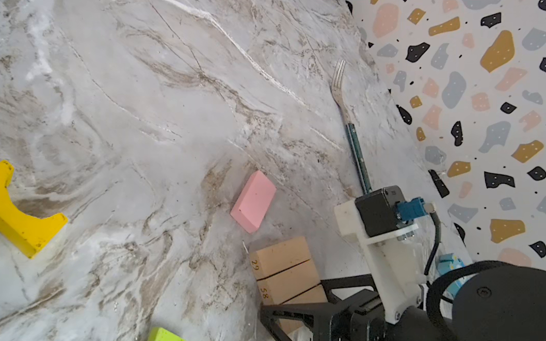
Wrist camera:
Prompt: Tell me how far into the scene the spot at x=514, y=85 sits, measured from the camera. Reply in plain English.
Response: The depth at the spot at x=514, y=85 is 71.1cm.

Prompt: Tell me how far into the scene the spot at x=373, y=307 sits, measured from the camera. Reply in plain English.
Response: The depth at the spot at x=373, y=307 is 28.9cm.

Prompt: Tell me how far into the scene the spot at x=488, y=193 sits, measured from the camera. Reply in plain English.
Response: The depth at the spot at x=488, y=193 is 75.5cm.

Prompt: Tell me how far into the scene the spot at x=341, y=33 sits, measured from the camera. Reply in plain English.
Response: The depth at the spot at x=341, y=33 is 70.3cm.

